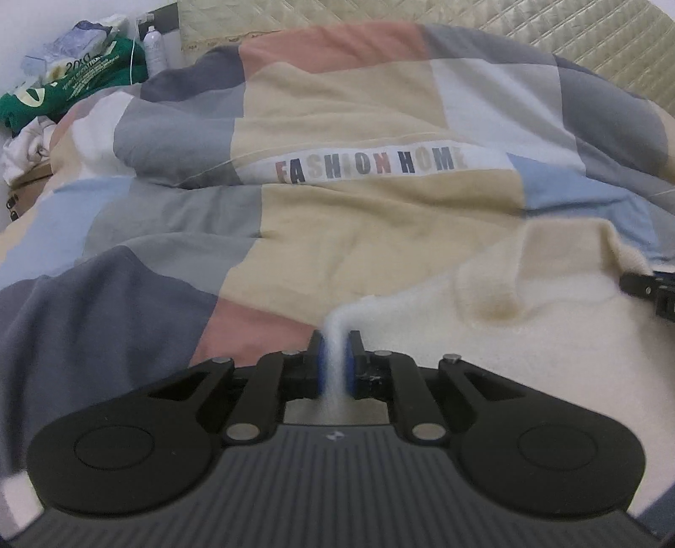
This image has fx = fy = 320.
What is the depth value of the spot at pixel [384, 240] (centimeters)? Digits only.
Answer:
22
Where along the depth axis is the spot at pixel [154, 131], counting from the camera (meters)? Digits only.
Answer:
0.28
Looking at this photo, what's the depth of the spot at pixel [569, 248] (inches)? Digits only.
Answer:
7
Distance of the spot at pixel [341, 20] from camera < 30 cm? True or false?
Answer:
False
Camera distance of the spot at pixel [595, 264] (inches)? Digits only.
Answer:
7
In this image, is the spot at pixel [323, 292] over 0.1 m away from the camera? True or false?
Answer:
True
